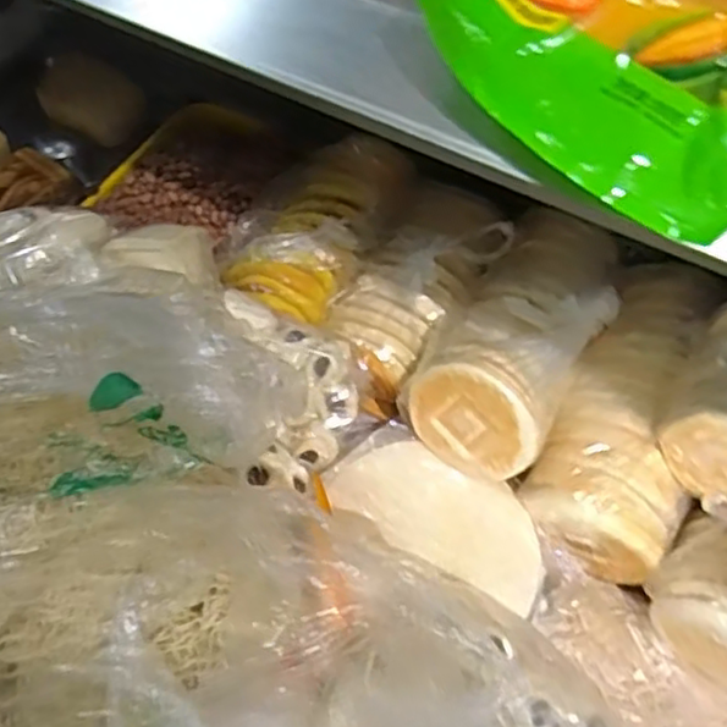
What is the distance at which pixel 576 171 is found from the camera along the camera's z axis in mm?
362

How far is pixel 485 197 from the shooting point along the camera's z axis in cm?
104.9

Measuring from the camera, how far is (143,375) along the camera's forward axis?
2.004 ft

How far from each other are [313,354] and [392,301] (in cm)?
13.0

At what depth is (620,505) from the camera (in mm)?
794

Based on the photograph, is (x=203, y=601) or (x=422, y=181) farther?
(x=422, y=181)

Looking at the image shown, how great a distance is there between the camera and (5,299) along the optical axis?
0.662 meters

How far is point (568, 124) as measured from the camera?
1.188 ft

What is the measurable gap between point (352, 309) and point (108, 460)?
348 millimetres

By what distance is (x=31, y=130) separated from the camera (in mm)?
1300

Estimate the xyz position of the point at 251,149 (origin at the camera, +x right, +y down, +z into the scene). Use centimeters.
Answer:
(-17.1, -32.8, 117.6)

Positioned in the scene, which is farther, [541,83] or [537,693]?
[537,693]

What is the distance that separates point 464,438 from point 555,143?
0.496 metres

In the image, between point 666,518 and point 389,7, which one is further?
point 666,518

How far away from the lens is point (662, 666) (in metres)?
0.815

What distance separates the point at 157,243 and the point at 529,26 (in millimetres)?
521

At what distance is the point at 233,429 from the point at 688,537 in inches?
18.66

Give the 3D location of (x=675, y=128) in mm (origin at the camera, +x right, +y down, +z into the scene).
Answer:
(137, -106, 361)

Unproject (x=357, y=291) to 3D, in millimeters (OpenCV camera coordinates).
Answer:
(-9, -87, 924)

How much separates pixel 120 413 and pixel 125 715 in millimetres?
207

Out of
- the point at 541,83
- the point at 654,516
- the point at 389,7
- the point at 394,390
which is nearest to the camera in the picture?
the point at 541,83

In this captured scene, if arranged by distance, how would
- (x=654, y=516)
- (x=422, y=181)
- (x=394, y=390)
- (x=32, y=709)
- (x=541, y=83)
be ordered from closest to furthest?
(x=541, y=83) → (x=32, y=709) → (x=654, y=516) → (x=394, y=390) → (x=422, y=181)

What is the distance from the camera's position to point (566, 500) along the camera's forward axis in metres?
0.803
